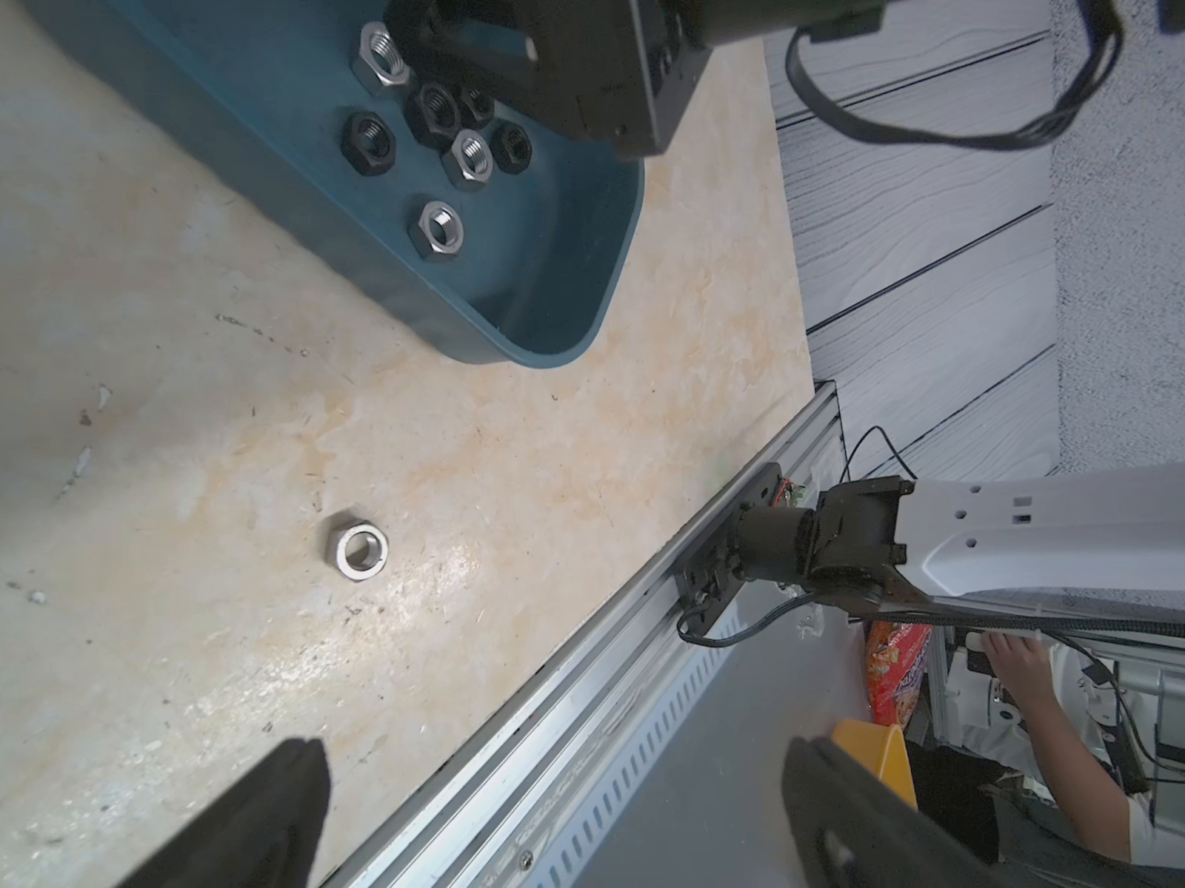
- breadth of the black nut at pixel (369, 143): 2.4 centimeters
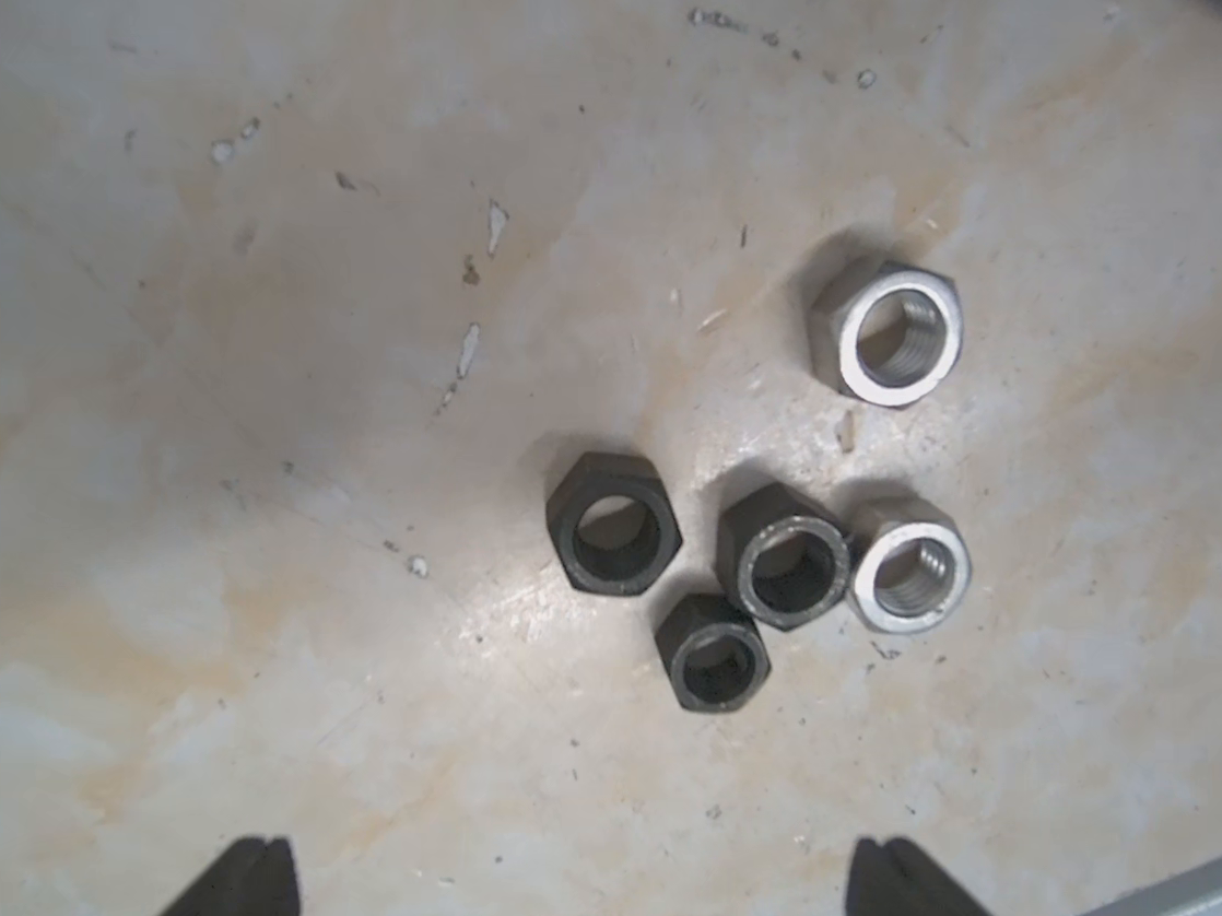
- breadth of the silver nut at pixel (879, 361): 2.7 centimeters
